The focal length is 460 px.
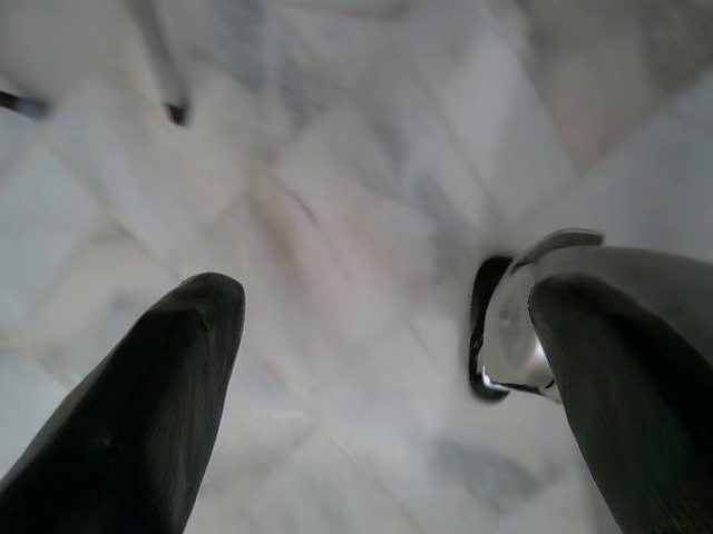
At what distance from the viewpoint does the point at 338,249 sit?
600 millimetres

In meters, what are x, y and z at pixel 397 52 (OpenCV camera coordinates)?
(0.045, -0.272, 0.569)

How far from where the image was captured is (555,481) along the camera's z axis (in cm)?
61.7

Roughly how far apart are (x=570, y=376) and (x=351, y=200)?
52.0cm

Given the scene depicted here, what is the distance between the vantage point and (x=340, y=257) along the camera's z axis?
600mm

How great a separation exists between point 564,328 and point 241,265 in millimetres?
556

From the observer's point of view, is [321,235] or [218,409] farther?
[321,235]

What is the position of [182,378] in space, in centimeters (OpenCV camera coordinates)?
(-2.6, 1.6, 6.5)

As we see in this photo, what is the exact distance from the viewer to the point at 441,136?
0.578 meters

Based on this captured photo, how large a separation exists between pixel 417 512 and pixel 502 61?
2.029 ft

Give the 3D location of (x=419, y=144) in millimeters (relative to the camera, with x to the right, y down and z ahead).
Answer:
(75, -159, 580)

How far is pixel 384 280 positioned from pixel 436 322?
8.8cm

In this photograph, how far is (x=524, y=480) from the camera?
2.029 ft

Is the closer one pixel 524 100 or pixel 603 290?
pixel 603 290

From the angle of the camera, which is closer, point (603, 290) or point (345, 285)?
point (603, 290)

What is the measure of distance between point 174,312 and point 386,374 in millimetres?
560

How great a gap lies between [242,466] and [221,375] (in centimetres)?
62.2

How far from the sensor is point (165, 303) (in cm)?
7.7

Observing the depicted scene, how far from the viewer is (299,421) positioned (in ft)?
2.047

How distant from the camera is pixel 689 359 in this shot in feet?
0.209

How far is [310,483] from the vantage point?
63.3 centimetres
